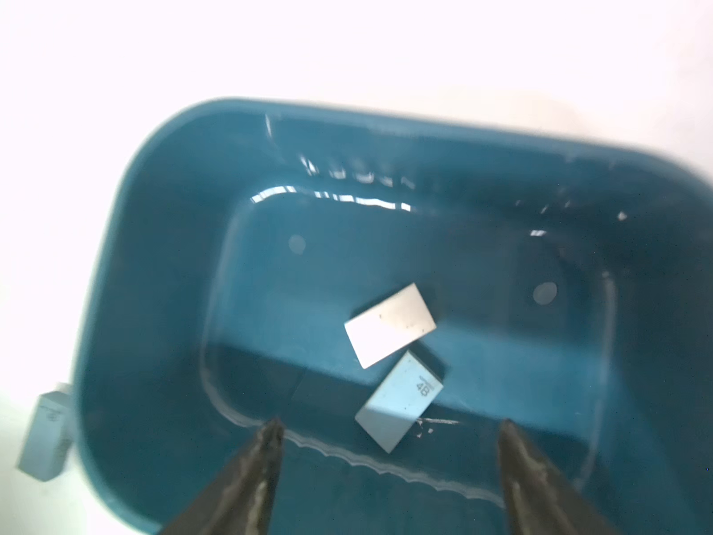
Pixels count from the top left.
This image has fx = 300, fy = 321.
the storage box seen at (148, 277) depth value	15 cm.
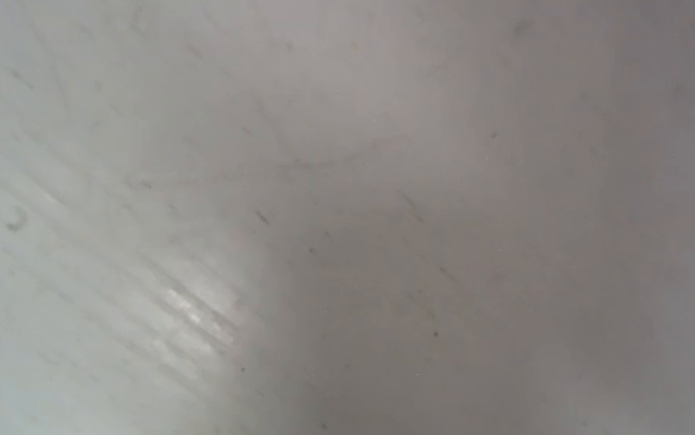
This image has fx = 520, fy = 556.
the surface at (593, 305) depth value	9 cm.
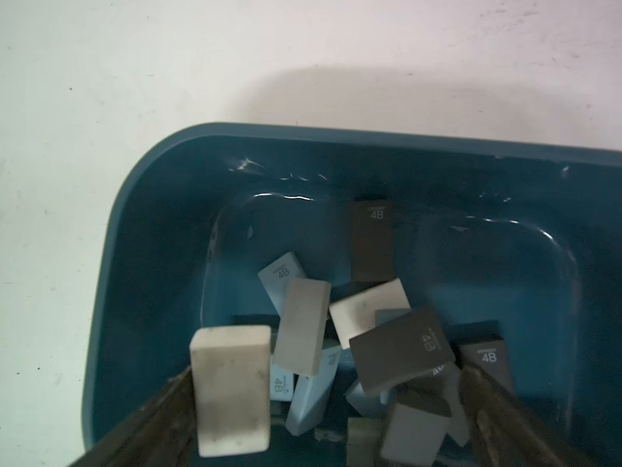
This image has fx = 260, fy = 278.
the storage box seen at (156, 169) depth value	12 cm.
